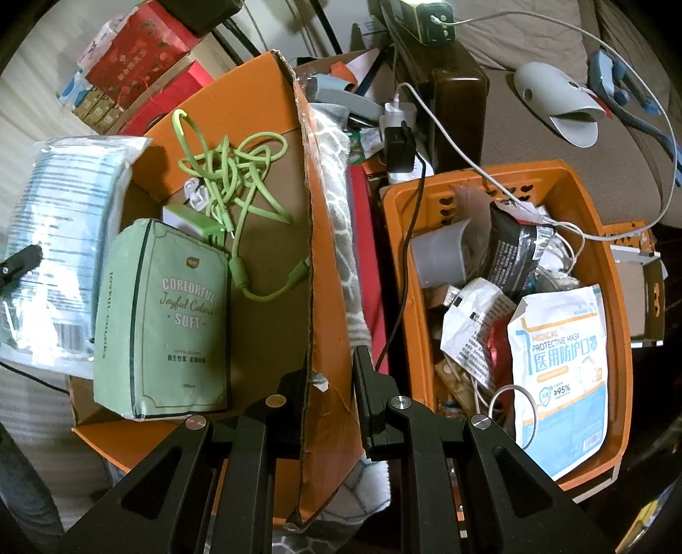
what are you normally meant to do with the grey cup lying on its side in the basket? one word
drinking

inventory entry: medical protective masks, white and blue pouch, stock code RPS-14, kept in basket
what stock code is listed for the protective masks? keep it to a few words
RPS-14

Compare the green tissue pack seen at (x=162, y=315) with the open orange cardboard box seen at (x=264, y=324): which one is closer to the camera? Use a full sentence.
In the comparison between the green tissue pack seen at (x=162, y=315) and the open orange cardboard box seen at (x=264, y=324), the closer to the camera is the green tissue pack.

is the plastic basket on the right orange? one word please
yes

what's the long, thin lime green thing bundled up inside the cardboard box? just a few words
a tangled cable

